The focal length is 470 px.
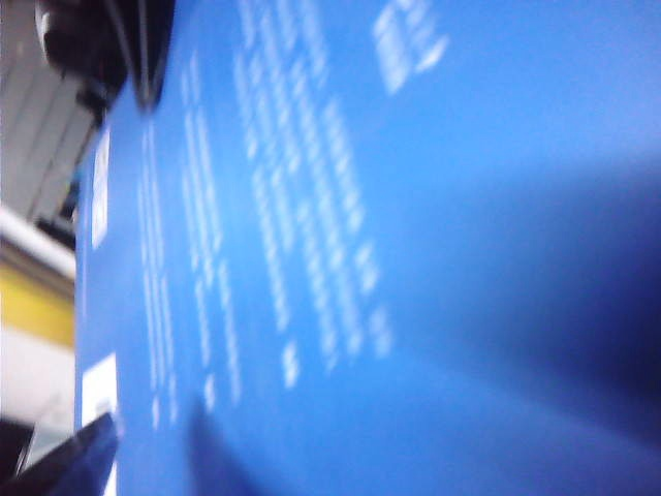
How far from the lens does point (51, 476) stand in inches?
3.46

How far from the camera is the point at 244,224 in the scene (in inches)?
3.48

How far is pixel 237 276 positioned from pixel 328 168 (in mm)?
32

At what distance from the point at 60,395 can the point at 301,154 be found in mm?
262

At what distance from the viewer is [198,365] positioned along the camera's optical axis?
99 mm

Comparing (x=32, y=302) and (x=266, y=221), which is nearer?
(x=266, y=221)

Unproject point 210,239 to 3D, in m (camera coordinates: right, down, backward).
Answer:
(-0.027, -0.002, -0.100)

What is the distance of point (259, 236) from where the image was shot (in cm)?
8.4

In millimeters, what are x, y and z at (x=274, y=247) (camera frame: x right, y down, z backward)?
(-11, 0, -79)

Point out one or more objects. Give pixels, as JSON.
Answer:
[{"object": "bright blue back cover", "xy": [413, 258]}]

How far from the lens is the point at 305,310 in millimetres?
70

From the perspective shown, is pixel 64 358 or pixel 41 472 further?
pixel 64 358

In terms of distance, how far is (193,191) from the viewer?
11.0cm

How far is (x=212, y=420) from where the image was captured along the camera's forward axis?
9.2 cm

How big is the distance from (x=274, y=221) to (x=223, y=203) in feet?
0.070

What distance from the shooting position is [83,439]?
0.321 feet

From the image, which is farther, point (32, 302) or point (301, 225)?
point (32, 302)
